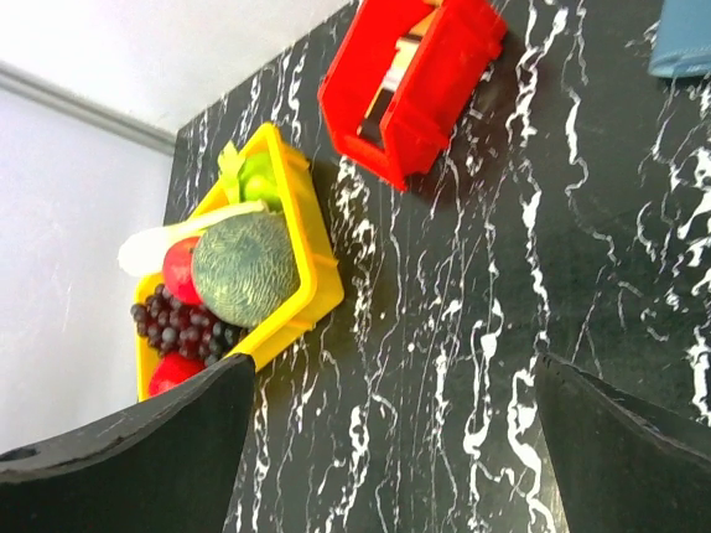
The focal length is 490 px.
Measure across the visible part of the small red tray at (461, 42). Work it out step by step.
Real span ≈ 13.2 cm
Edge pixels: (344, 39), (463, 106)
Span in the image = √((463 − 344)² + (106 − 39)²) = 137 px
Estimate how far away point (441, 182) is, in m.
0.45
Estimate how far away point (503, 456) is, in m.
0.36
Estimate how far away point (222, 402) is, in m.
0.12
